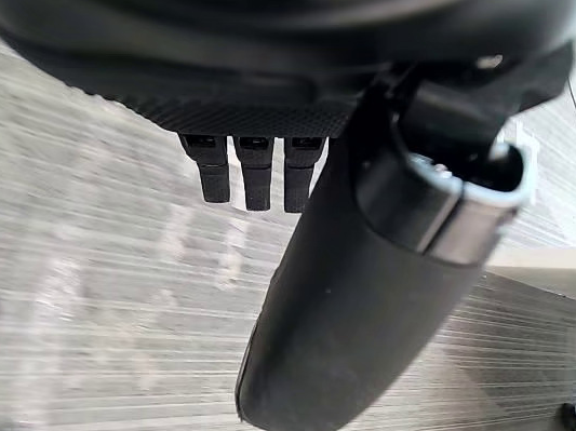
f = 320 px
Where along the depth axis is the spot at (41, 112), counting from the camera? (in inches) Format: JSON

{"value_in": 20.9}

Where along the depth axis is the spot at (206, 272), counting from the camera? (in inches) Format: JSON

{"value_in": 26.0}

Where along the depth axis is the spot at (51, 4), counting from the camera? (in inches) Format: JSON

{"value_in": 1.6}

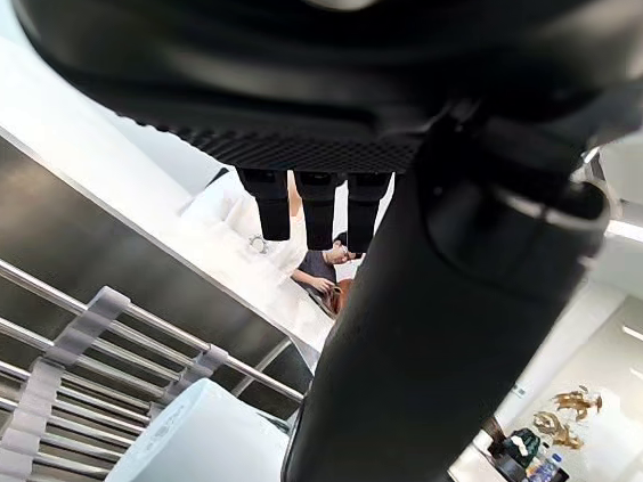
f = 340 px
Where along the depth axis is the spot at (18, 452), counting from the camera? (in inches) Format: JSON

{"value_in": 6.6}

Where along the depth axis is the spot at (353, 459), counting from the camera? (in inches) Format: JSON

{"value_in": 2.7}

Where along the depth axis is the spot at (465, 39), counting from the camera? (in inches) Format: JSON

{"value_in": 1.6}

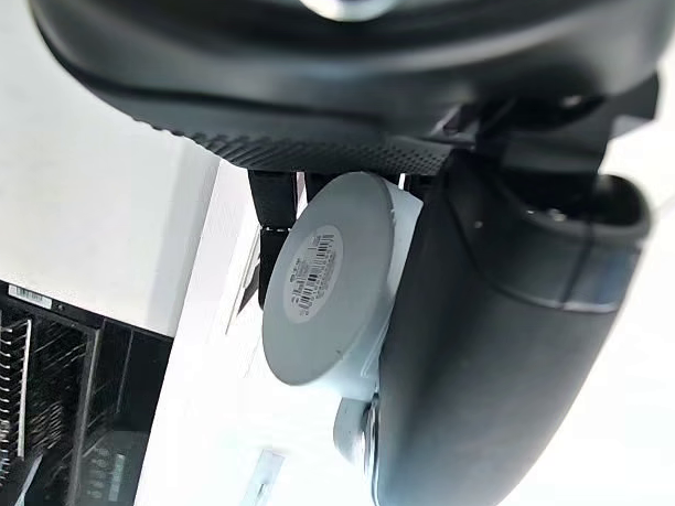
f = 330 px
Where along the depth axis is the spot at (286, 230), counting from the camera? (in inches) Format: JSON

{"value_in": 5.6}

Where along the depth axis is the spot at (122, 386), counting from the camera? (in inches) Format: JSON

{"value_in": 19.9}

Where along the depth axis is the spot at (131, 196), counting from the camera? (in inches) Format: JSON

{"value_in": 16.8}

